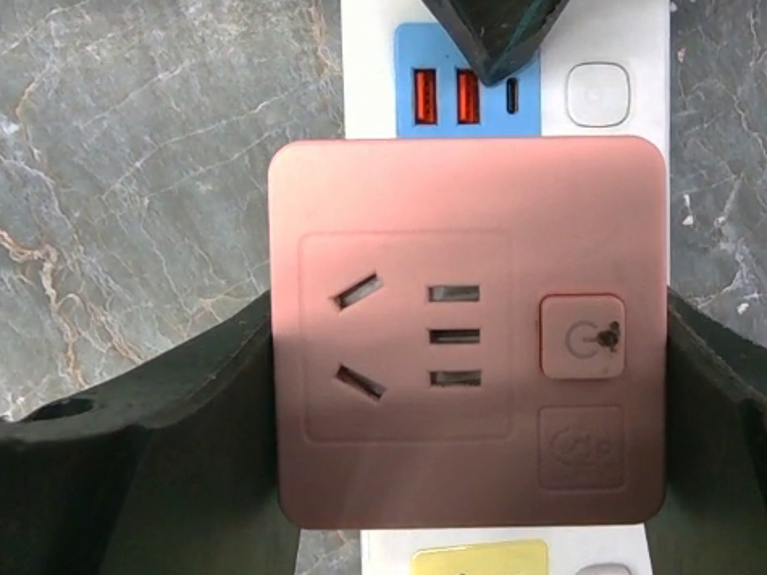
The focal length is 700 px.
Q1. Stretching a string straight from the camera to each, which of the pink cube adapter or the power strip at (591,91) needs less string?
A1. The pink cube adapter

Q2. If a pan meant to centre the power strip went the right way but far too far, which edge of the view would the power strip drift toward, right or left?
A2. Left

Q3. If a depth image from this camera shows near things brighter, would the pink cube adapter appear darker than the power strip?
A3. No

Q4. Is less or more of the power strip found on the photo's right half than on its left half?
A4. More

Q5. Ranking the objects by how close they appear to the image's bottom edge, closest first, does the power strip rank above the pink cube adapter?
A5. No

